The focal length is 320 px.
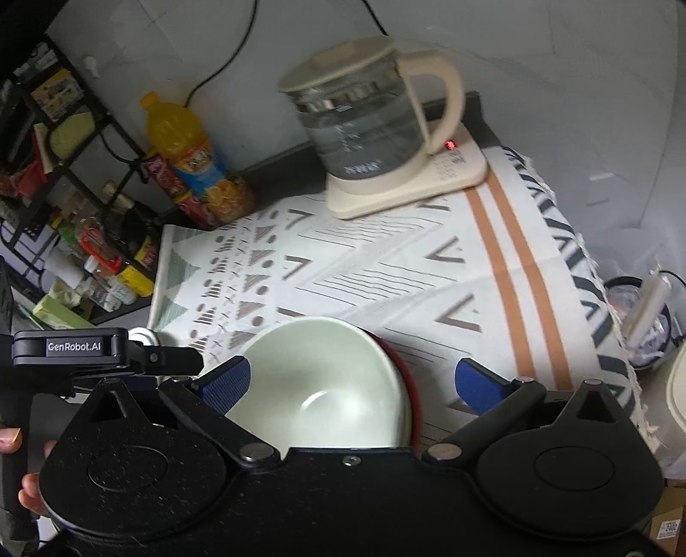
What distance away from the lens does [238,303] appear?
42.3 cm

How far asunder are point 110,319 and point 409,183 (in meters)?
0.682

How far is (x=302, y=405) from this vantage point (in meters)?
0.261

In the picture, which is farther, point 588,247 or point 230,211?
point 588,247

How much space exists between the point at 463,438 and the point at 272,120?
54.2cm

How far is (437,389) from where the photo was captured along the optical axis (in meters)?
0.266

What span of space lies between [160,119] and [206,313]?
1.008 ft

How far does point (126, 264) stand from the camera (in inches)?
17.78

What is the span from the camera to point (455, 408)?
0.821ft

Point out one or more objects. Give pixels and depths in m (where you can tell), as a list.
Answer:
- cloth (386,274): 0.354 m
- orange juice bottle (189,158): 0.428 m
- red plate (412,386)
- glass kettle (373,124)

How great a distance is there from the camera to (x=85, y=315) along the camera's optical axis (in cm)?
60.4

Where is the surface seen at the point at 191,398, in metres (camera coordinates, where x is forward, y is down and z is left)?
(0.075, 0.032, 0.042)

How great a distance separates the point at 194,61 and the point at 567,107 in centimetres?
66.3

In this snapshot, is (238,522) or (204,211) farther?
(204,211)

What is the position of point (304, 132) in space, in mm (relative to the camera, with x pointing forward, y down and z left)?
(505, -253, 75)

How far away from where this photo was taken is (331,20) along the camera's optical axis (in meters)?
0.347

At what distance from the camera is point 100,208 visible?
1.251 feet

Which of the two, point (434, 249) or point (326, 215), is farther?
point (326, 215)
